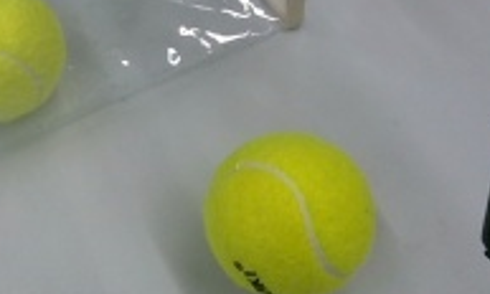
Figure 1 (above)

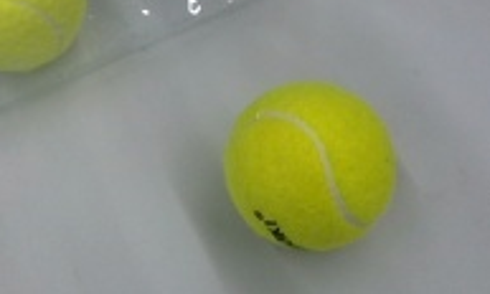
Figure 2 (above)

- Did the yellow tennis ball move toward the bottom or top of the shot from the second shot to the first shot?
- bottom
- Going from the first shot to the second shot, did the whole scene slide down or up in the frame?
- up
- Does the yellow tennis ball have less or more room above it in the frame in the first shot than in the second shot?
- more
